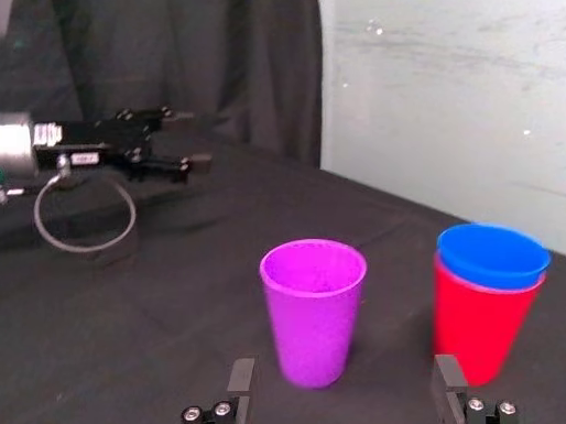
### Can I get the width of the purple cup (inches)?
2.2

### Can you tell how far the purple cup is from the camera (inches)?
9.5

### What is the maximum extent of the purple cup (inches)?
3.7

